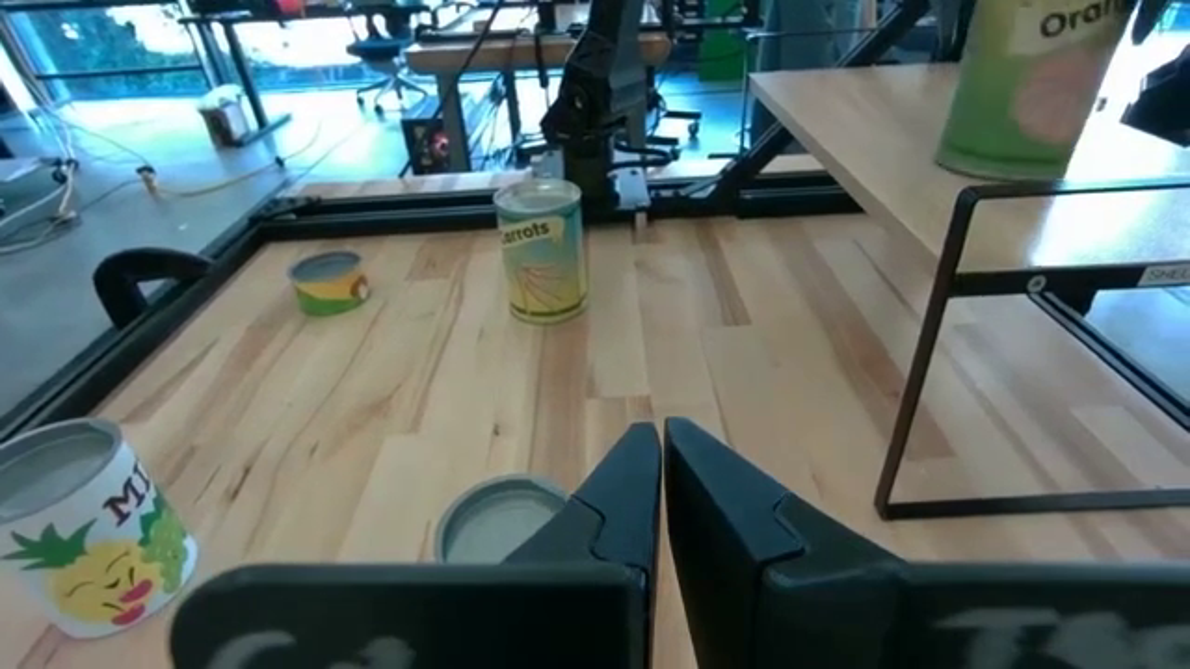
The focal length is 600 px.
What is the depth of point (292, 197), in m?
0.70
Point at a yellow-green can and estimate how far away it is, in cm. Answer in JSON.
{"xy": [540, 212], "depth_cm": 44.3}
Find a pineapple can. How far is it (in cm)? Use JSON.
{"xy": [97, 541], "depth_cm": 26.3}
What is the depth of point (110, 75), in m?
3.75
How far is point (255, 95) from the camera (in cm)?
377.2
